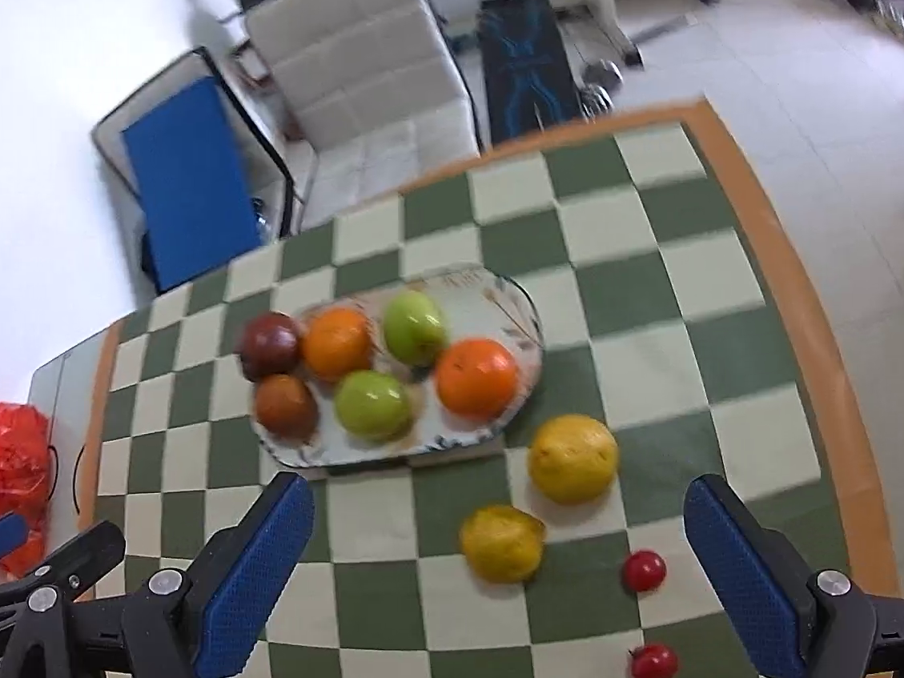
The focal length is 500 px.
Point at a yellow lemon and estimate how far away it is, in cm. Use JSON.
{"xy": [573, 456], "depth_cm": 30.1}
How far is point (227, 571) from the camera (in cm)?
7.4
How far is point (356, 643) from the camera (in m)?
0.335
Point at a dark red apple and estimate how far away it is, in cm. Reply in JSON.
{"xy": [271, 337], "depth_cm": 39.5}
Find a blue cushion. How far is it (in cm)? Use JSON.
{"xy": [195, 200], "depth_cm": 92.7}
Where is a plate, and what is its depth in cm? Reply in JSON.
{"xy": [484, 305], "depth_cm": 42.1}
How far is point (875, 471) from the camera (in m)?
0.285
